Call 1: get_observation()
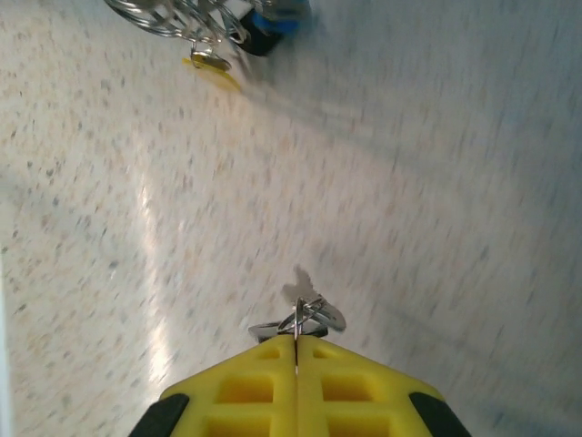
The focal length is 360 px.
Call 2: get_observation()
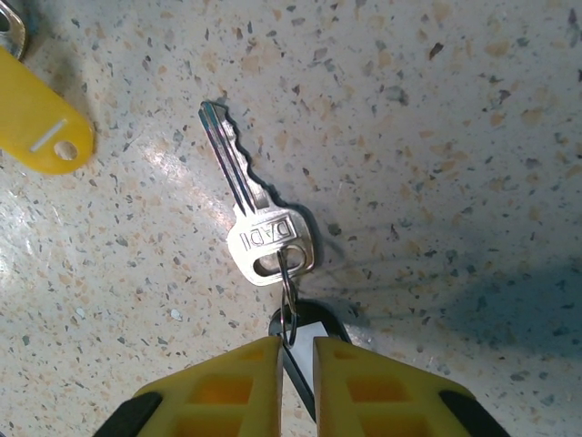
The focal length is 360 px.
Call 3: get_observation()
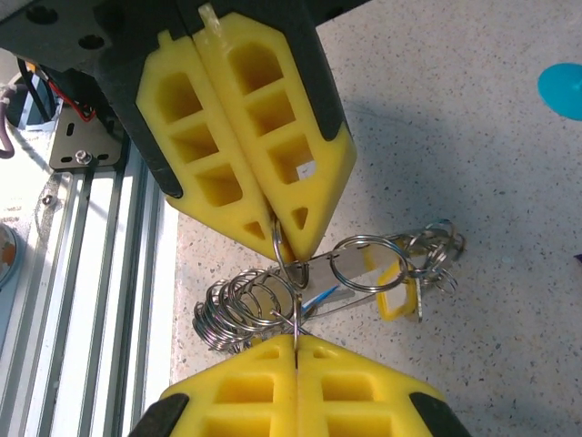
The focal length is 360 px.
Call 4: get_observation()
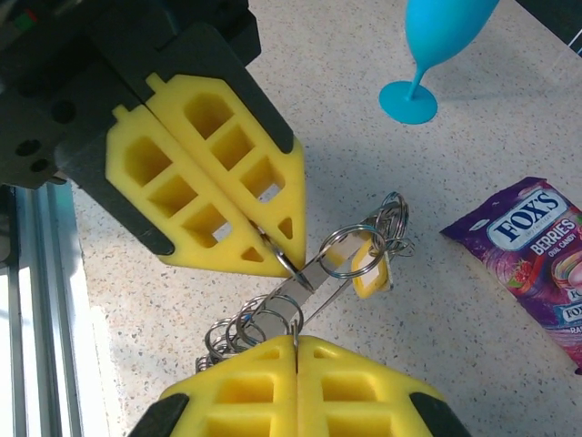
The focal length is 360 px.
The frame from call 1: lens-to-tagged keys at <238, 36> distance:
0.187 meters
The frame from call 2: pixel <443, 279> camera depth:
0.092 meters
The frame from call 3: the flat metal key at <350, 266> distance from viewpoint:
0.112 meters
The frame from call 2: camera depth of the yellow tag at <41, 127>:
0.099 meters
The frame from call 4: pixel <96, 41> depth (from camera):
0.085 meters
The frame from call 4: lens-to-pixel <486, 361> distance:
0.307 meters
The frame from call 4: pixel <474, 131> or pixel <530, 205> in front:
Pixel <530, 205>
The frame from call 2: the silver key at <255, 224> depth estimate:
0.101 meters
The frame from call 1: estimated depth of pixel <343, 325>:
0.175 meters
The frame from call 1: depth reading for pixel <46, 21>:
0.201 meters
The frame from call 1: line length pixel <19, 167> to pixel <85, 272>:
0.070 meters
